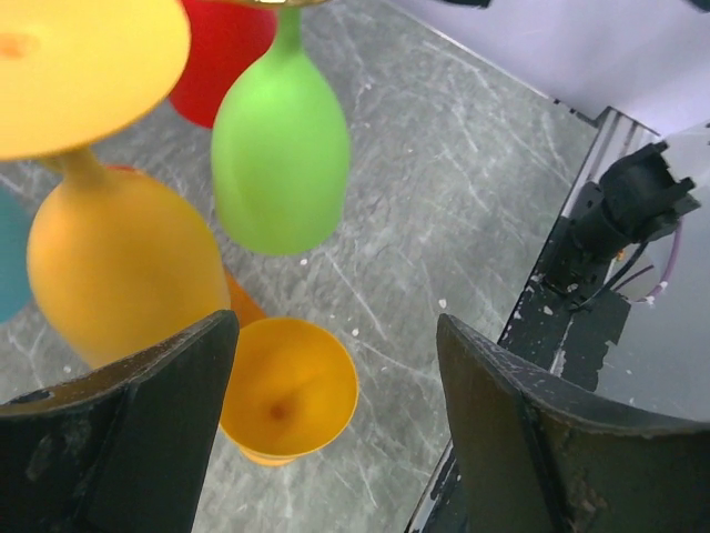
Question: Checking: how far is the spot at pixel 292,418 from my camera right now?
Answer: Approximately 0.320 m.

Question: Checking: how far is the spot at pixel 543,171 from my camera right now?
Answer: Approximately 0.608 m.

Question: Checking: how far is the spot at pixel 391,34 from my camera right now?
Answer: Approximately 0.681 m.

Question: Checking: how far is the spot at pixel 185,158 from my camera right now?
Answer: Approximately 0.501 m.

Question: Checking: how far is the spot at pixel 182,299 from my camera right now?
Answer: Approximately 0.184 m.

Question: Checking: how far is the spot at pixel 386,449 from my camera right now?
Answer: Approximately 0.402 m.

